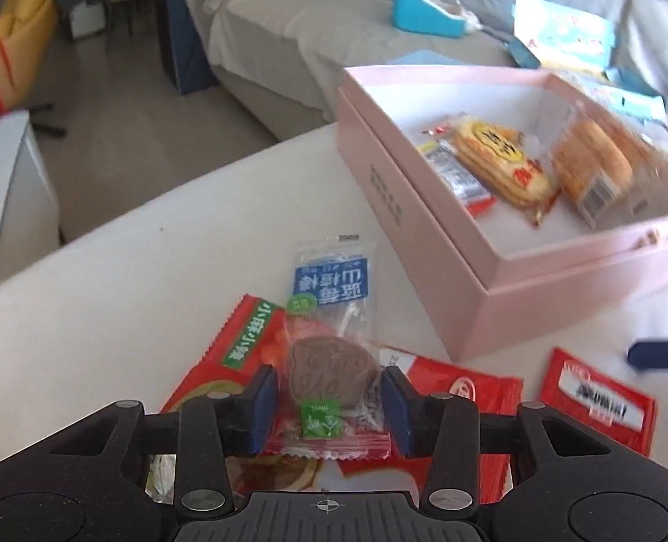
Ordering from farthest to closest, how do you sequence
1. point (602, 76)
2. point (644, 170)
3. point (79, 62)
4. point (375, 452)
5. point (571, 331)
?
point (79, 62), point (602, 76), point (644, 170), point (571, 331), point (375, 452)

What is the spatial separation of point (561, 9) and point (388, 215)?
36.55 inches

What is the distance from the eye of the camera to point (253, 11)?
1.09 meters

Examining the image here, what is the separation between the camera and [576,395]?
0.552 ft

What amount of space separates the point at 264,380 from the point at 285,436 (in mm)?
30

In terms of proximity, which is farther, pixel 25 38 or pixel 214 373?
pixel 25 38

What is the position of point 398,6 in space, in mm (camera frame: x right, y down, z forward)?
(148, -601, 808)

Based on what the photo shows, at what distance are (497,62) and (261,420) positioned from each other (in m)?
0.88

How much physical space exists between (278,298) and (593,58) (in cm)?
104.0

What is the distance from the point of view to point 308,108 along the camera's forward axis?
0.95 metres

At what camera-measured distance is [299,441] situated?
0.444ft

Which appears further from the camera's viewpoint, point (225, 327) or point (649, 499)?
point (225, 327)

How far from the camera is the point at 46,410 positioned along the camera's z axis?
15.9 cm

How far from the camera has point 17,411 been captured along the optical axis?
0.510 feet

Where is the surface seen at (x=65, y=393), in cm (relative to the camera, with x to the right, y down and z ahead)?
(-12.9, 5.9, 16.6)

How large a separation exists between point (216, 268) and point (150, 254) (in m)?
0.04

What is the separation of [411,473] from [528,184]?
0.21m

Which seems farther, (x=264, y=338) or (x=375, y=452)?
(x=264, y=338)

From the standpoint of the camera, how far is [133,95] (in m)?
1.70

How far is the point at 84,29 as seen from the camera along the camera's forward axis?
2.76 meters

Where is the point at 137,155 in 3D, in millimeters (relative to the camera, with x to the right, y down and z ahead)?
(-678, -402, 1303)

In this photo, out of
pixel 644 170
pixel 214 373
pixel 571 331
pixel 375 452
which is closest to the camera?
pixel 375 452

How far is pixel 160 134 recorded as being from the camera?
140.7 cm
